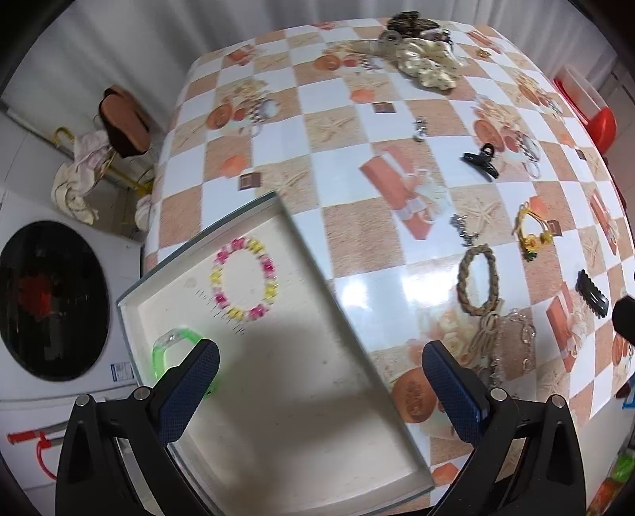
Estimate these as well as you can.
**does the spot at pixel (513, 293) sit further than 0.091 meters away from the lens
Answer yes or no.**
Yes.

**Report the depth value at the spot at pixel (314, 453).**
0.175 meters.

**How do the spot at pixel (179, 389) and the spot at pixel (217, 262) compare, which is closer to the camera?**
The spot at pixel (179, 389).

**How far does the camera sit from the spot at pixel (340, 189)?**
0.221 meters.

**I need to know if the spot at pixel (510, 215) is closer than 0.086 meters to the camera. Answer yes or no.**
No.

